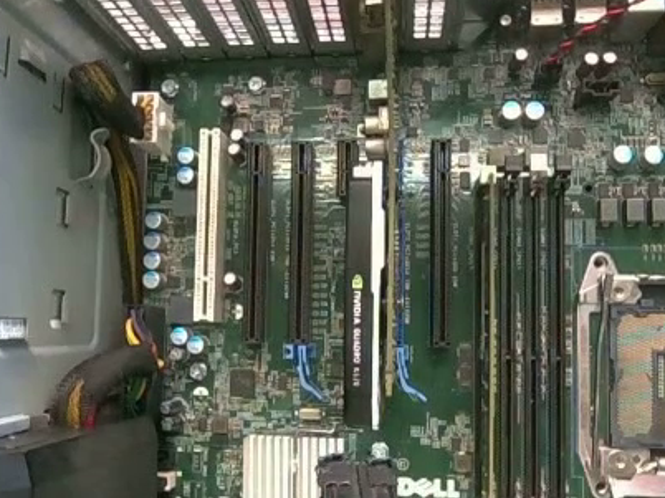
1. Any idea how far the point at column 432, row 103 is from the gpu at column 361, row 296? Measure in inches.
4.7in
2. How far is the gpu at column 361, row 296 from me, looking through this camera? Measure in inches.
8.4in
3. Please determine how far apart the point at column 333, row 260 and the point at column 96, row 392 are. Measure in inches.
4.5in
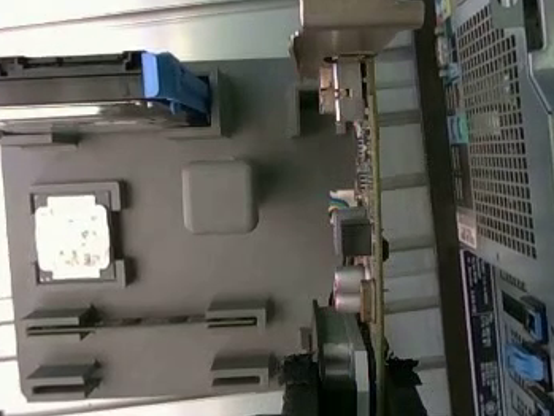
4. Any idea how far the point at column 100, row 397 is from the point at column 448, row 210? Measure in inches.
9.7in
5. How far is the point at column 164, row 299 from me, looking through this camera? Measure in inches.
15.6in
6. Please determine how far apart the point at column 72, row 175 and the point at column 226, row 7 are. Measure in inches.
5.5in
